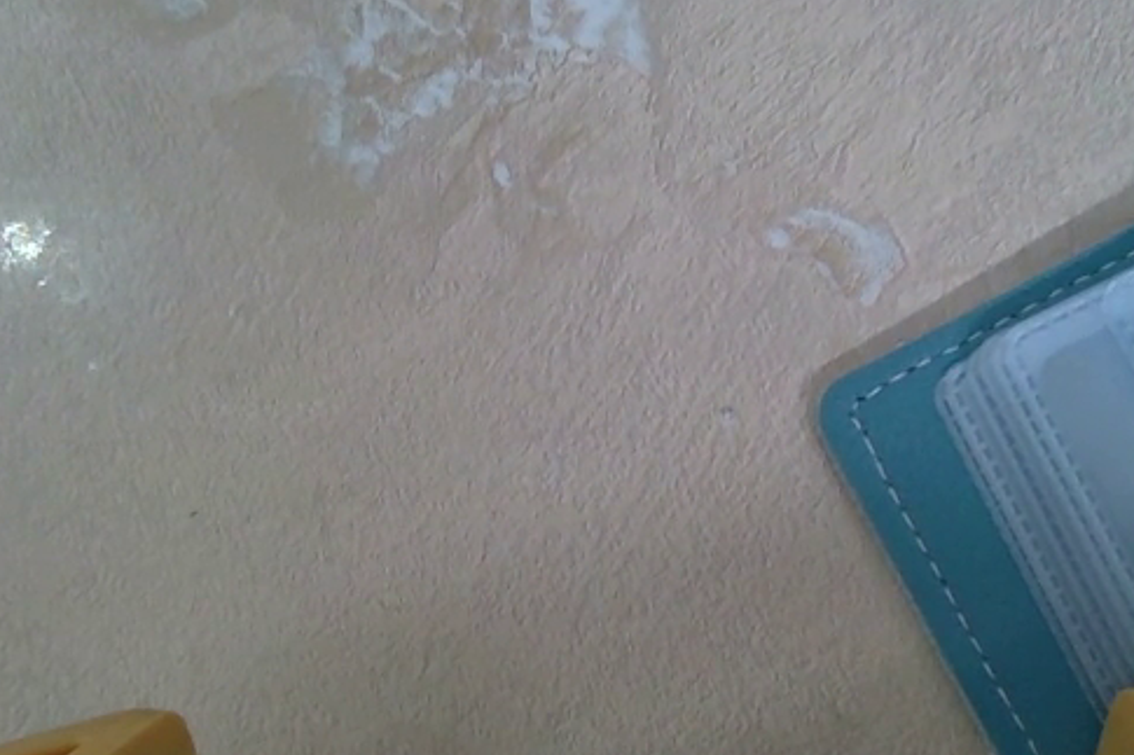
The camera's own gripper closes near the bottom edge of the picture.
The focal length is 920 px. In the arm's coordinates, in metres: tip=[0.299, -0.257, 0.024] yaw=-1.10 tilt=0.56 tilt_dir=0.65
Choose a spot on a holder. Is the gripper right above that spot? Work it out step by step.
Holder: at (943, 527)
Where the gripper would land: (647, 717)
Error right in the image ≈ 0.031 m
Error up in the image ≈ 0.022 m
Image right, in the arm's axes = (cos(yaw), sin(yaw)) = (cos(-1.10), sin(-1.10)) = (0.454, -0.891)
Image up, in the arm's axes = (-sin(yaw), cos(yaw)) = (0.891, 0.454)
Move = error right × image right + error up × image up = 0.031 × (0.454, -0.891) + 0.022 × (0.891, 0.454) = (0.034, -0.018) m
New position = tip + move = (0.299, -0.257) + (0.034, -0.018) = (0.333, -0.275) m
Length of the move = √(0.034² + (-0.018)²) = 0.038 m
Lined up (within 0.02 m)? 0.038 ≥ 0.02, so no
